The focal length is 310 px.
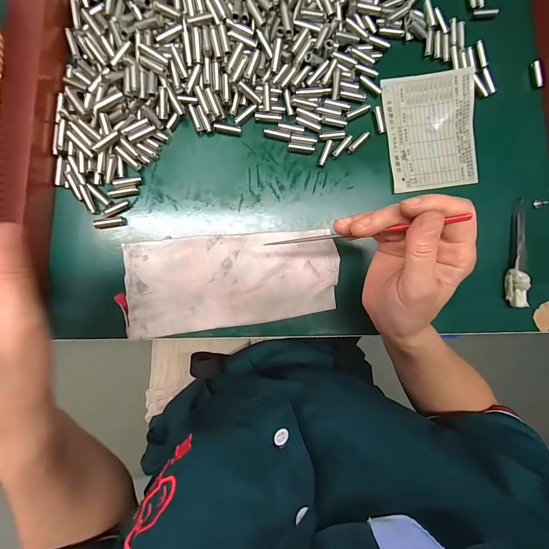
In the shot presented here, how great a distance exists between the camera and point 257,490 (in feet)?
0.567

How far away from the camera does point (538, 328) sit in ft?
1.073

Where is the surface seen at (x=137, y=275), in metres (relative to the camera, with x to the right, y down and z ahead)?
(-0.125, 0.001, 0.283)

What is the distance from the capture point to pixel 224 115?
0.285 m

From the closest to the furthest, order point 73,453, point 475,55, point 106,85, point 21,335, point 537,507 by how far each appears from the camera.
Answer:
point 21,335, point 537,507, point 73,453, point 106,85, point 475,55

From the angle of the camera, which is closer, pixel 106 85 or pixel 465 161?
pixel 106 85

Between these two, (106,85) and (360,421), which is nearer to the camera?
(360,421)

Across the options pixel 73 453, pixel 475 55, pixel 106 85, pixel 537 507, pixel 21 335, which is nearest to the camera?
pixel 21 335

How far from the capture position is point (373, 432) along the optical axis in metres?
0.197

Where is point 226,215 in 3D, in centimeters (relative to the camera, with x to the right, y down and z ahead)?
(-4.5, -5.6, 29.4)

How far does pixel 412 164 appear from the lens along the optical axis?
0.305 m

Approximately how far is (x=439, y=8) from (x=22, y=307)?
415mm

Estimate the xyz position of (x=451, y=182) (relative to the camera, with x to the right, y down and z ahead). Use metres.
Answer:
(0.176, -0.091, 0.310)

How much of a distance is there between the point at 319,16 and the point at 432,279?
253 mm

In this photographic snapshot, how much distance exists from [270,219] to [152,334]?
15.4 cm

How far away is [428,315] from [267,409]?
0.439 ft

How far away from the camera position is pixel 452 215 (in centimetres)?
18.4

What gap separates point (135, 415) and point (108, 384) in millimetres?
65

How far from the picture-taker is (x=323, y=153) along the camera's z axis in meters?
0.294

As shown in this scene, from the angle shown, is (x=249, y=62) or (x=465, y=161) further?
(x=465, y=161)

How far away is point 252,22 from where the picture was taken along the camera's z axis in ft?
0.891

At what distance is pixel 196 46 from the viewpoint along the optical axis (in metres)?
0.266

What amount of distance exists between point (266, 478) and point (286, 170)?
0.248 m
